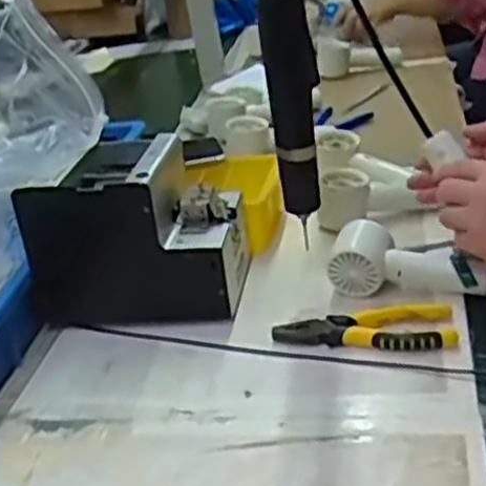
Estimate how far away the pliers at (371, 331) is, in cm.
67.5
